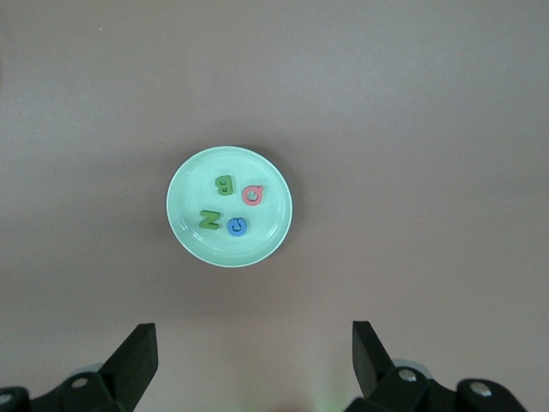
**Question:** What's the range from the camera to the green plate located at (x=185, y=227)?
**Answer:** 54.6 cm

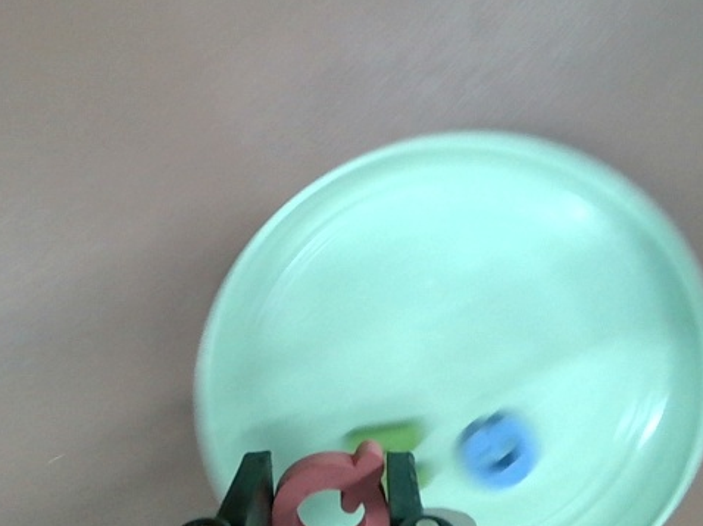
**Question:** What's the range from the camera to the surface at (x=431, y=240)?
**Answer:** 22.6 cm

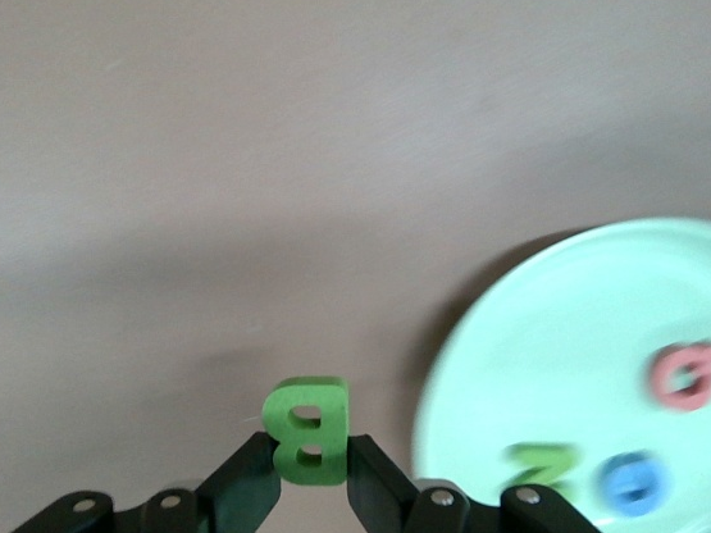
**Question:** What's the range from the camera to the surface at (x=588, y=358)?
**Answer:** 24.0 cm

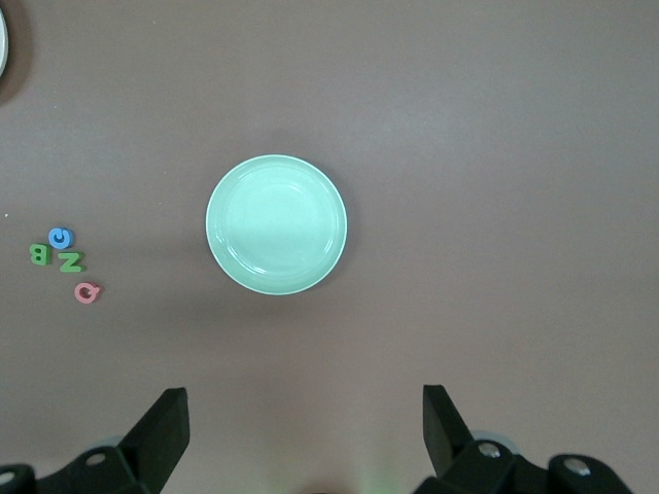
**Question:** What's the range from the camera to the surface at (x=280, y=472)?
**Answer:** 65.5 cm

